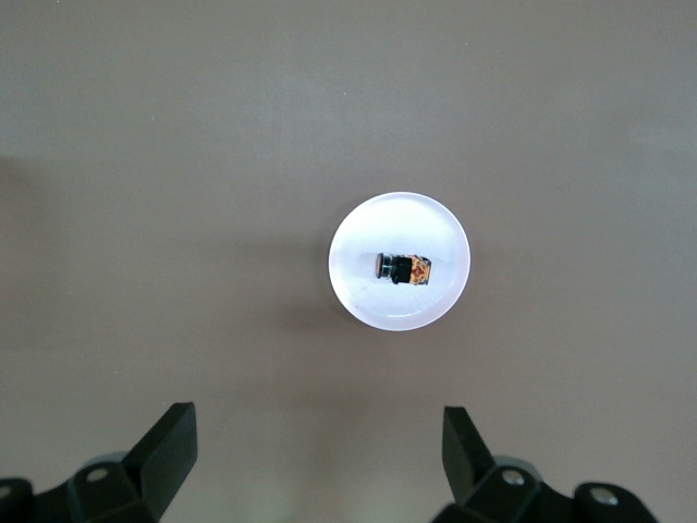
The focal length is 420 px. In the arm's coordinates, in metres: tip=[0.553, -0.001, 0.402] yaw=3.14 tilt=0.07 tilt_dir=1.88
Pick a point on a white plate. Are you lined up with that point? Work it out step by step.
White plate: pixel (395, 222)
Where the gripper would land: (333, 255)
Gap right in the image ≈ 0.084 m
Gap up in the image ≈ 0.039 m
Image right, in the arm's axes = (cos(yaw), sin(yaw)) = (cos(3.14), sin(3.14)) = (-1.000, 0.002)
Image up, in the arm's axes = (-sin(yaw), cos(yaw)) = (-0.002, -1.000)
Move = gap right × image right + gap up × image up = 0.084 × (-1.000, 0.002) + 0.039 × (-0.002, -1.000) = (-0.084, -0.039) m
Target = tip + move = (0.553, -0.001) + (-0.084, -0.039) = (0.469, -0.040) m
Distance to move = √((-0.084)² + (-0.039)²) = 0.093 m
Lined up (within 0.02 m)? 0.093 ≥ 0.02, so no
